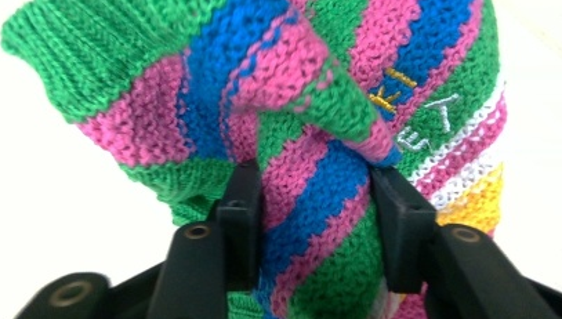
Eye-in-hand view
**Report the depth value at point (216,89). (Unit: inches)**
Seen from the camera, point (216,89) lies at a depth of 2.9 in.

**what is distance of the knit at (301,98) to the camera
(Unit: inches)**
The estimated depth of the knit at (301,98) from the camera is 2.7 in.

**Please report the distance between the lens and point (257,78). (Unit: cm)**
In this image, the depth of point (257,78) is roughly 6.8 cm.

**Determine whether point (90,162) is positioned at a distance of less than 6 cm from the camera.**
Nope

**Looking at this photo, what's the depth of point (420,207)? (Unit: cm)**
The z-distance from the camera to point (420,207) is 7.0 cm.

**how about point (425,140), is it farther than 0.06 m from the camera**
Yep

